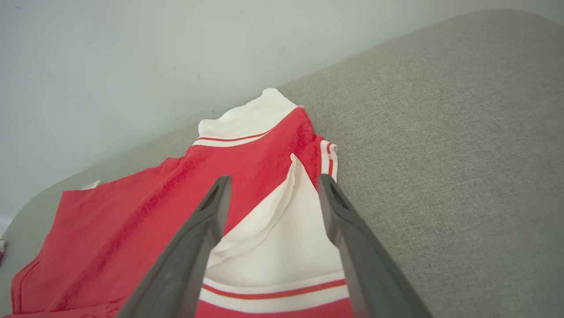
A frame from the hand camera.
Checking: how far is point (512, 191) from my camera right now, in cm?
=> Roughly 14.3 centimetres.
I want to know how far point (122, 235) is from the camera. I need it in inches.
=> Somewhere near 9.6 inches.
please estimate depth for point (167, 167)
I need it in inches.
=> Roughly 11.6 inches.
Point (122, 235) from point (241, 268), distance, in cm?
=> Close to 16.9 centimetres.
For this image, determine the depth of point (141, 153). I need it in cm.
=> The depth is 37.2 centimetres.
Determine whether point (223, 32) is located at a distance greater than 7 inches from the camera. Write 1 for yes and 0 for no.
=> 1
